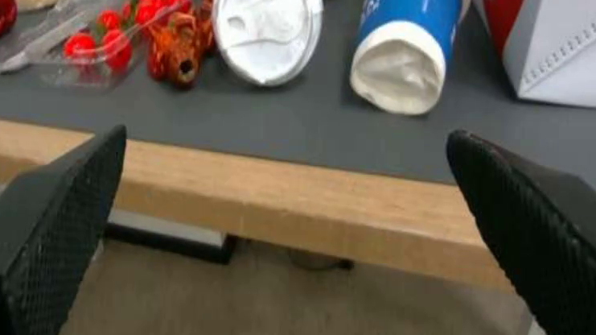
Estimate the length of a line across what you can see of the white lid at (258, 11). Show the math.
Physical size ≈ 8.7 cm
Endpoints: (213, 4), (321, 22)
Apparent size = sqrt((321 - 213)^2 + (22 - 4)^2) = 109 px
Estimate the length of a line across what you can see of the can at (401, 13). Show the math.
Physical size ≈ 6.9 cm
Endpoints: (364, 1), (455, 30)
Apparent size = sqrt((455 - 364)^2 + (30 - 1)^2) = 96 px
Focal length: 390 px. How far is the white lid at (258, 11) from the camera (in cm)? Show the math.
Depth = focal length * physical size / apparent size = 390 * 8.7 / 109 = 31.1 cm
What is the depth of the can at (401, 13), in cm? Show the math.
Depth = focal length * physical size / apparent size = 390 * 6.9 / 96 = 28.0 cm
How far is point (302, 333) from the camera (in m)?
1.09
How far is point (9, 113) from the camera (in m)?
0.34
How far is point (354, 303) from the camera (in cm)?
114.1
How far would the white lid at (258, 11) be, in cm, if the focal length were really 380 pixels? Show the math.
Depth = focal length * physical size / apparent size = 380 * 8.7 / 109 = 30.3 cm
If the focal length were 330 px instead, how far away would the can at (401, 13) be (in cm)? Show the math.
Depth = focal length * physical size / apparent size = 330 * 6.9 / 96 = 23.7 cm
